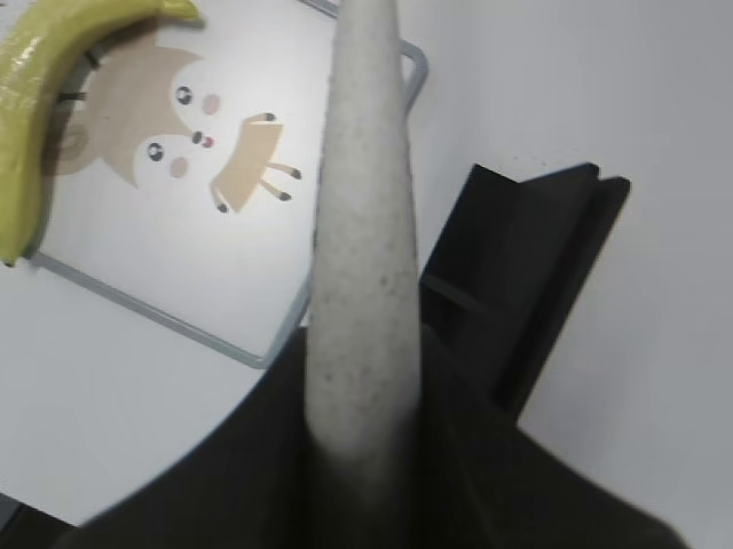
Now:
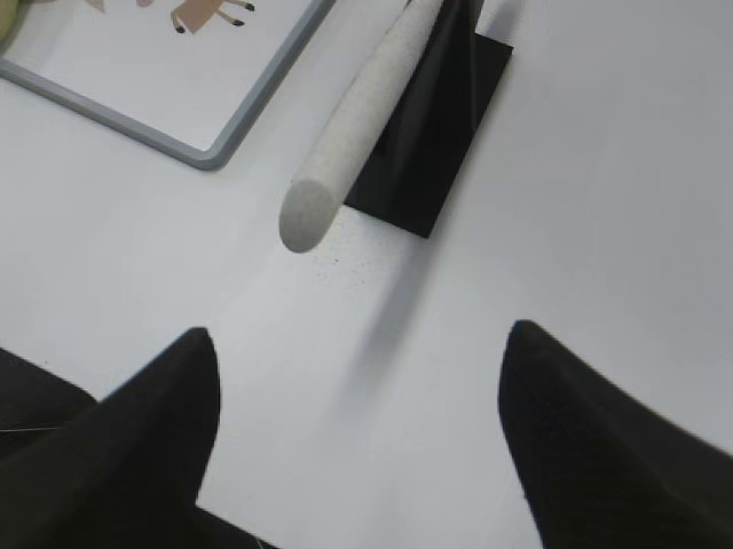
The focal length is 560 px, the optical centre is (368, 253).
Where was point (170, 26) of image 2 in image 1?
[210, 203]
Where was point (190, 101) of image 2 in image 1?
[241, 296]
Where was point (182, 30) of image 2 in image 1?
[225, 208]
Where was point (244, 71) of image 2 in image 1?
[293, 259]
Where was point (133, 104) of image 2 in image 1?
[184, 301]
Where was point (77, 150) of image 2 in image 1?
[137, 350]
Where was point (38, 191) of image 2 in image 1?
[109, 394]
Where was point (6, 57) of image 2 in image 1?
[43, 247]
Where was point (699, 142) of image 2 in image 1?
out of view
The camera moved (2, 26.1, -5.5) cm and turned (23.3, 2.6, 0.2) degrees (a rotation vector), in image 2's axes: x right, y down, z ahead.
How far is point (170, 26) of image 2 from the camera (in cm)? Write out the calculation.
In image 1: (210, 203)
Lens distortion: small
Without the rotation = (210, 203) rotated by (-23.3, -2.6, -0.2) degrees = (174, 439)
Disparity in y = 439 - 26 = 413 px
Pixels from centre = 439 - 253 = 186 px
Depth = (focal length × move down - pixels from centre × move ahead) / disparity = (560 × 26.1 - 186 × (-5.5)) / 413 = (14616 - (-1023)) / 413 = 15639 / 413 = 37.9 cm
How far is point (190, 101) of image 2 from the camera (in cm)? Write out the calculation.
In image 1: (241, 296)
Lens distortion: small
Without the rotation = (241, 296) rotated by (-23.3, -2.6, -0.2) degrees = (196, 550)
Disparity in y = 550 - 101 = 449 px
Pixels from centre = 550 - 253 = 297 px
Depth = (focal length × move down - pixels from centre × move ahead) / disparity = (560 × 26.1 - 297 × (-5.5)) / 449 = (14616 - (-1633.5)) / 449 = 16249.5 / 449 = 36.2 cm
